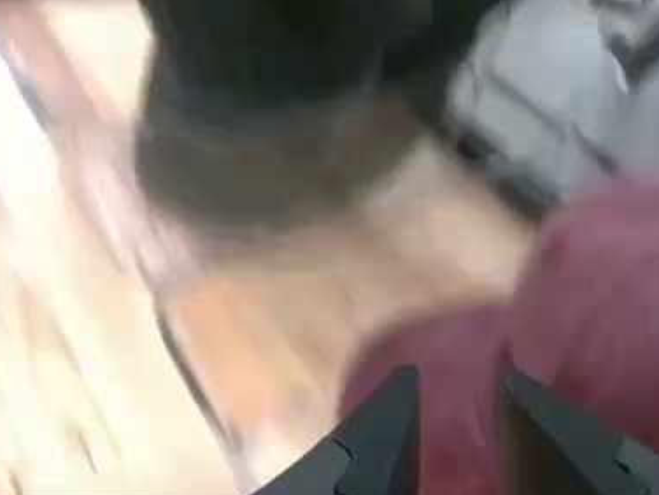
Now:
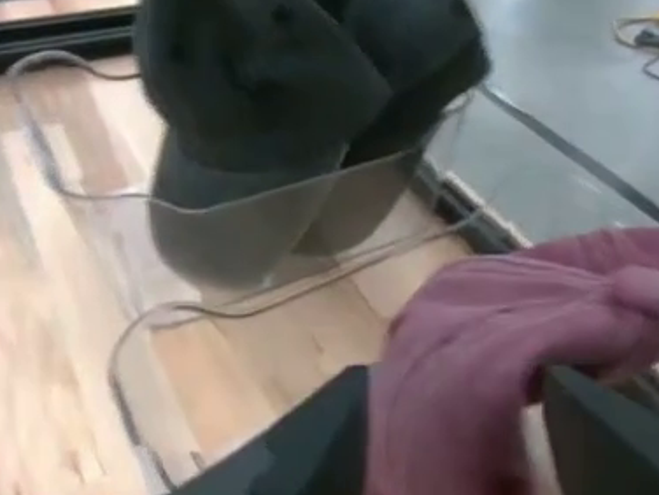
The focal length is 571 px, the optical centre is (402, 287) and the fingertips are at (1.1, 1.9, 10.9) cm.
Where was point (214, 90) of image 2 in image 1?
out of view
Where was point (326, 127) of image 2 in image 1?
[361, 36]
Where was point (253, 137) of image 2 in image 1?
[272, 51]
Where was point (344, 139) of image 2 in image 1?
[380, 48]
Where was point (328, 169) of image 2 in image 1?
[362, 82]
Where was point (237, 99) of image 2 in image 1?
[259, 2]
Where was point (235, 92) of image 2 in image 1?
out of view
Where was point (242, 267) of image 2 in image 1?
[256, 212]
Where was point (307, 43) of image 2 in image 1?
out of view
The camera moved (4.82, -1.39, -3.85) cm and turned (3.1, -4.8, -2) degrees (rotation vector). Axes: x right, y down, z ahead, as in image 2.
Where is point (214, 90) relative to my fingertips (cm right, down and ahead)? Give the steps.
In image 1: out of view, so can't triangulate
Depth by eye ~ 29.5 cm
Right of the camera ~ -9.8 cm
Down from the camera ~ -10.3 cm
Offset = (right, down, depth) - fingertips = (-9.8, -10.3, 29.5) - (1.1, 1.9, 10.9) = (-10.9, -12.2, 18.6) cm
Between the fingers? no
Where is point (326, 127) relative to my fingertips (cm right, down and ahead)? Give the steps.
In image 1: (361, 36)
Lens distortion: small
With the camera's turn undone = (361, 36) rotated by (-3.1, 4.8, 2) degrees = (417, 72)
Parallax in x = 417 - 326 = 91 px
Pixels from centre = 417 - 402 = 15 px
Depth = (focal length * move right - pixels from centre * move ahead) / parallax = (571 * 4.82 - 15 * (-3.85)) / 91 = (2752.22 - (-57.75)) / 91 = 2809.97 / 91 = 30.9 cm
Right of the camera = (x - centre x) * depth / focal length = (326 - 402) * 30.9 / 571 = -4.1 cm
Down from the camera = (y - centre y) * depth / focal length = (127 - 287) * 30.9 / 571 = -8.7 cm
Offset = (right, down, depth) - fingertips = (-4.1, -8.7, 30.9) - (1.1, 1.9, 10.9) = (-5.2, -10.6, 20.0) cm
Between the fingers? no
